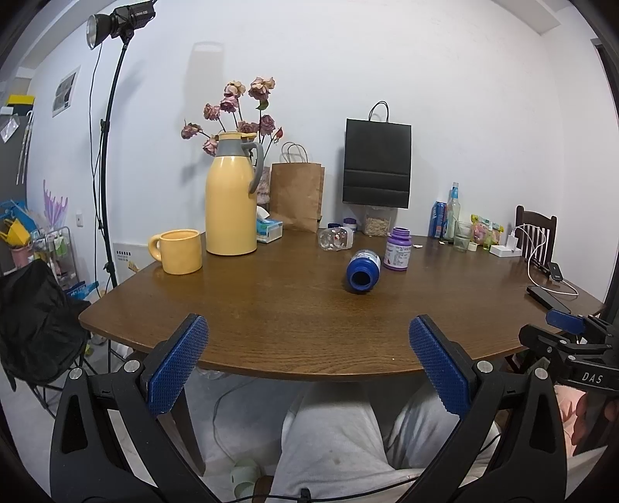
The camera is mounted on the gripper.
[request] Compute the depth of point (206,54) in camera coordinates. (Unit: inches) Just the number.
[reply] 30.2
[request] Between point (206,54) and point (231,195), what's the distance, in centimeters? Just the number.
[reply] 87.4
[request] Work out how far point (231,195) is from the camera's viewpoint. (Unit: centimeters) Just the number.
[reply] 52.8
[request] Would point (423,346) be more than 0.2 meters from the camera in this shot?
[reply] no
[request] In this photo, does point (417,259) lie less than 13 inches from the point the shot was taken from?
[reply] no
